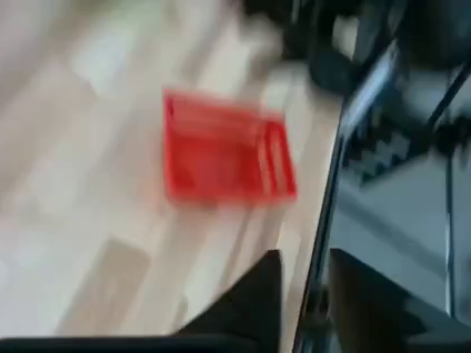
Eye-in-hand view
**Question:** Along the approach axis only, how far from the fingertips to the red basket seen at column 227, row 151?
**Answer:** about 358 mm

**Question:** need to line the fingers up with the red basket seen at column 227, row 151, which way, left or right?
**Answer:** left

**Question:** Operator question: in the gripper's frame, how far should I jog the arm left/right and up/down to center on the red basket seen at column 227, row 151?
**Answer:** 67 mm left; 39 mm down

